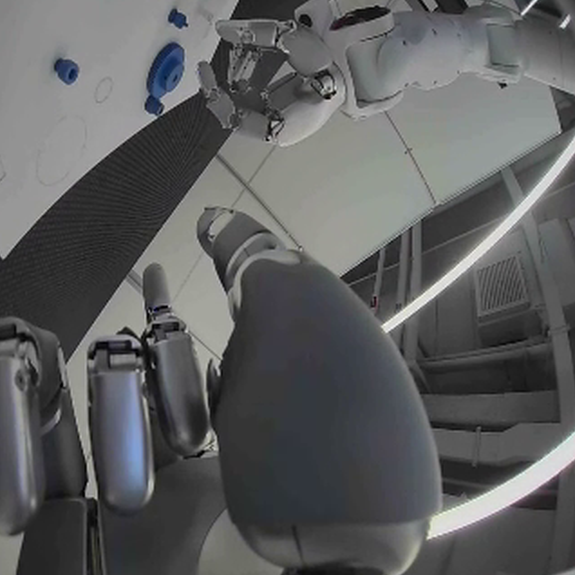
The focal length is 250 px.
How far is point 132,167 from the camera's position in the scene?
342 millimetres

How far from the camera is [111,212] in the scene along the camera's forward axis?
358 millimetres

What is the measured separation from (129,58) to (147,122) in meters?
0.14

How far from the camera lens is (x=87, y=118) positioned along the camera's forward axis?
6.39 inches

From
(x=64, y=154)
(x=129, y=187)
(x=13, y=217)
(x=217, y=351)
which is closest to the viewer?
(x=13, y=217)

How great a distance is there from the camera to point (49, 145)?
0.425 feet

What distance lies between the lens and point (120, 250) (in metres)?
0.54

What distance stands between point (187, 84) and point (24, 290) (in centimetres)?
35.9

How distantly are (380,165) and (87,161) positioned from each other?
1.37 meters

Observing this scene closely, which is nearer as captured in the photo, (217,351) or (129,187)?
(129,187)

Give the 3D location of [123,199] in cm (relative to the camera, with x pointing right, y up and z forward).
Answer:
(-30.4, 14.4, 38.4)

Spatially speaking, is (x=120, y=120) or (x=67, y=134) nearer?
(x=67, y=134)

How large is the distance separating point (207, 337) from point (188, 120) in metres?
0.99

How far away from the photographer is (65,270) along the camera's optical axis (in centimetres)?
28.5

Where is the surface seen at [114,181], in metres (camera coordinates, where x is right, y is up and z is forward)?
(-0.264, 0.144, 0.307)

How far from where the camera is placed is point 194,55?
0.940 ft

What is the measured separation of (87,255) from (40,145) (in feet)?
0.95

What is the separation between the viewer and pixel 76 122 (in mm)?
150

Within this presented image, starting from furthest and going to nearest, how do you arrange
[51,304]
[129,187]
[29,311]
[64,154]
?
1. [129,187]
2. [51,304]
3. [29,311]
4. [64,154]

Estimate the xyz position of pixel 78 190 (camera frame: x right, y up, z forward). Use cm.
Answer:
(-25.1, 10.6, 21.8)

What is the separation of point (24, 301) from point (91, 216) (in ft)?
0.49

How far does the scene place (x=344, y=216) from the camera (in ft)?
4.51

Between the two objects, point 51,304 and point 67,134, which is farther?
point 51,304
